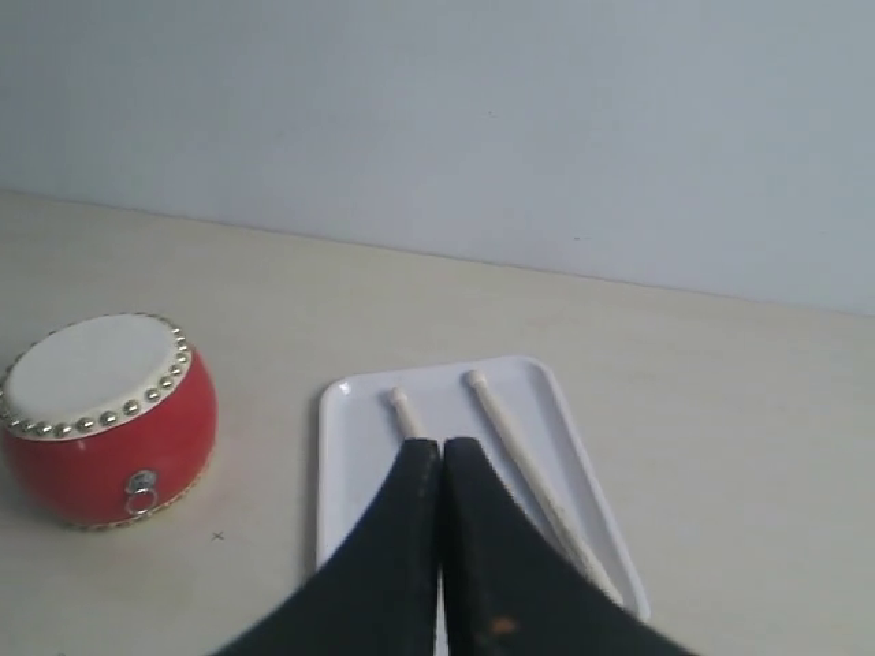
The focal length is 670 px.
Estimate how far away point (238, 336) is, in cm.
63.3
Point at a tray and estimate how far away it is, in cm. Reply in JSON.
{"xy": [360, 436], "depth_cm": 52.5}
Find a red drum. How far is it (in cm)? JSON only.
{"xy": [107, 403], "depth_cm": 41.9}
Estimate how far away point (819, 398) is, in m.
0.539
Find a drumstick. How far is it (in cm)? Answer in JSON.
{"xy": [572, 543], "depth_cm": 43.8}
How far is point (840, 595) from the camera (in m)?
0.407
